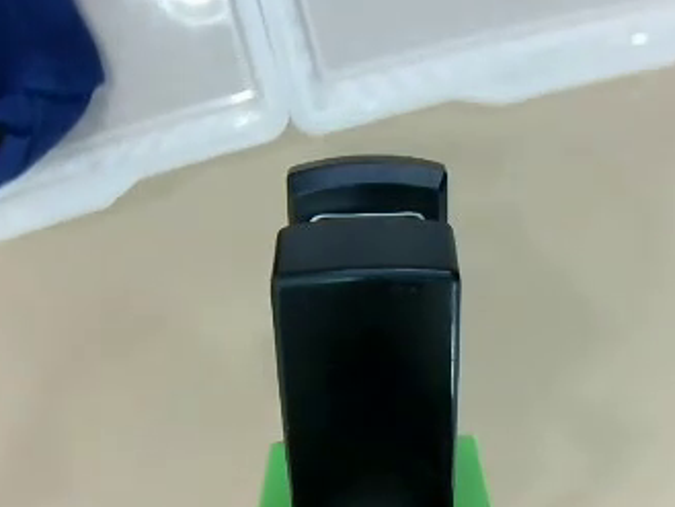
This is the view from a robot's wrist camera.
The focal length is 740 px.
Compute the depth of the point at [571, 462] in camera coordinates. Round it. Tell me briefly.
The camera depth at the point at [571, 462] is 38 centimetres.
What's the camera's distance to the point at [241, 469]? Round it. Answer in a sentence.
The estimated depth of the point at [241, 469] from the camera is 37 centimetres.
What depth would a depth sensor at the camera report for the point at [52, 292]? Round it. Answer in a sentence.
The point at [52, 292] appears at a camera distance of 34 centimetres.
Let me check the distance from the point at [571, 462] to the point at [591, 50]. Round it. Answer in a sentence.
Going straight from the point at [571, 462] to the point at [591, 50] covers 23 centimetres.
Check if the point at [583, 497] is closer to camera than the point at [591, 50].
No.
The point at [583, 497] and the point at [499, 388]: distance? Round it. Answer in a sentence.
Between the point at [583, 497] and the point at [499, 388], the distance is 9 centimetres.
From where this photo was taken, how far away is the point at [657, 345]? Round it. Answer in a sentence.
The camera is separated from the point at [657, 345] by 36 centimetres.
